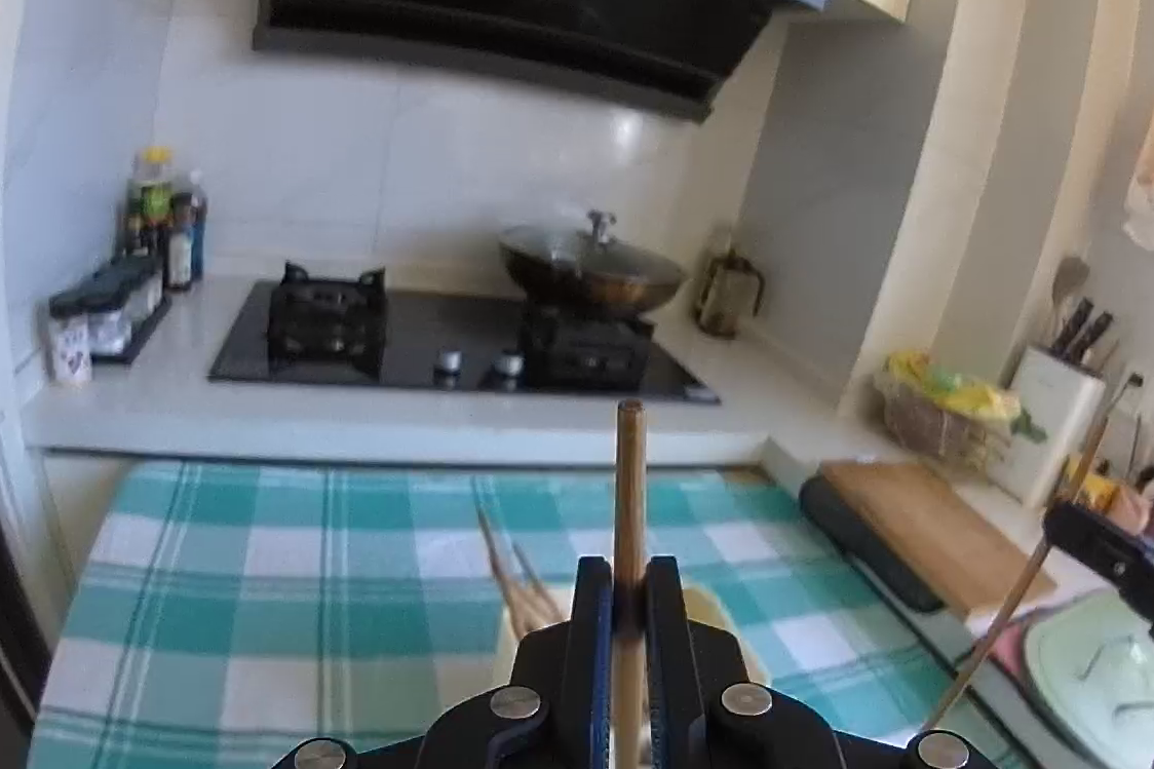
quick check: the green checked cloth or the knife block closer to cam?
The green checked cloth.
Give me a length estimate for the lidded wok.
0.303 m.
